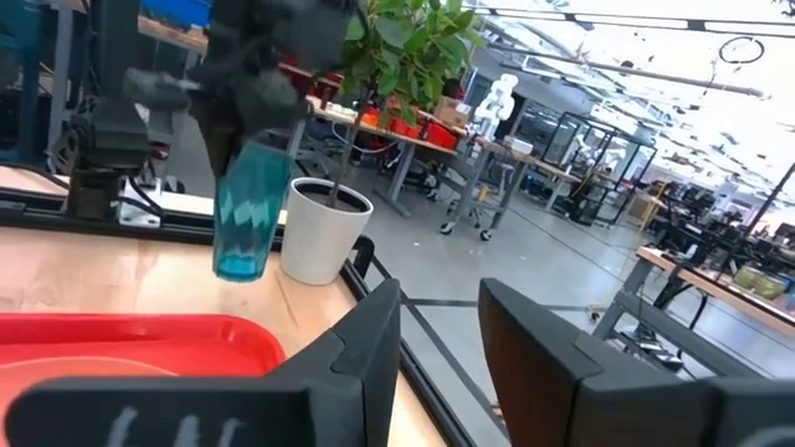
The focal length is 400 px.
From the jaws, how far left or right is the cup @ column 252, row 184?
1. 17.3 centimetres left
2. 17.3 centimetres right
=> 1.
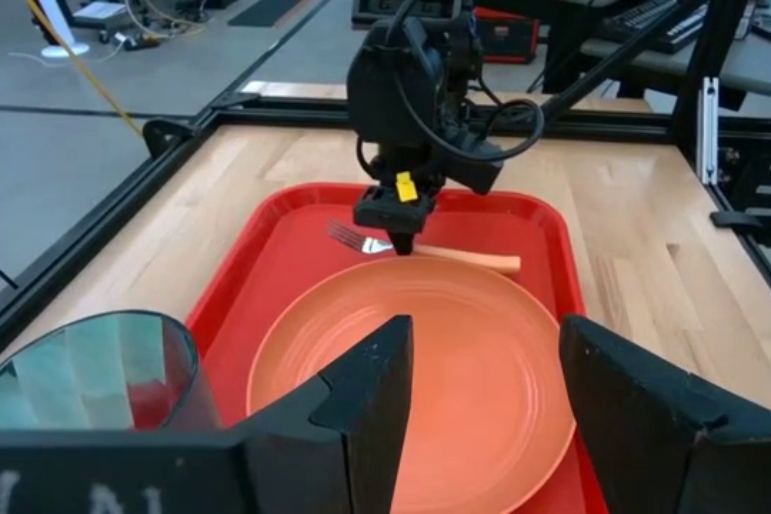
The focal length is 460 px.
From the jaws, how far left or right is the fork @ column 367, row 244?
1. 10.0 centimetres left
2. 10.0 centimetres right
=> 1.
